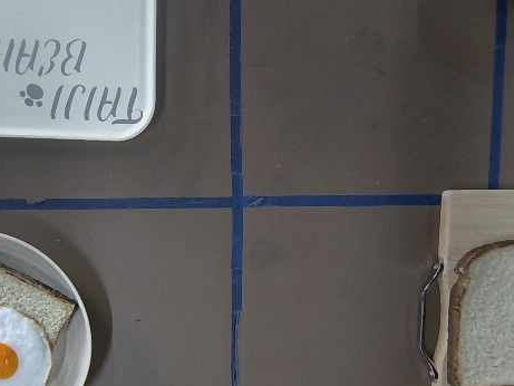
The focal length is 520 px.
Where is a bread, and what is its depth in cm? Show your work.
Position in the image: (508, 296)
Endpoints: (506, 241), (508, 385)
Size in pixels = √((508 − 506)² + (385 − 241)²) = 144 px
Real size ≈ 13.2 cm
Depth = focal length × real size ÷ size in pixels = 520 × 13.2 ÷ 144 = 47.7 cm
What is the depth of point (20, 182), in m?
0.463
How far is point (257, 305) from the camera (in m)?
0.486
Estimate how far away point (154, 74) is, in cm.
45.1
